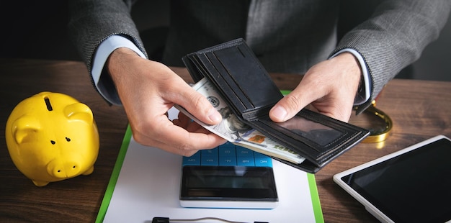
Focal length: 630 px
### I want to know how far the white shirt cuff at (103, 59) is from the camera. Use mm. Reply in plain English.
It's 753 mm away.

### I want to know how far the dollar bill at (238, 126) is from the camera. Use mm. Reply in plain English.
It's 680 mm away.

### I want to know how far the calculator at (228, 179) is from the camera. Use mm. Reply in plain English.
It's 670 mm away.

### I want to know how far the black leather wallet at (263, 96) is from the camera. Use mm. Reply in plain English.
It's 690 mm away.

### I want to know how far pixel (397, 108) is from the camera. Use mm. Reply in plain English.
It's 816 mm away.

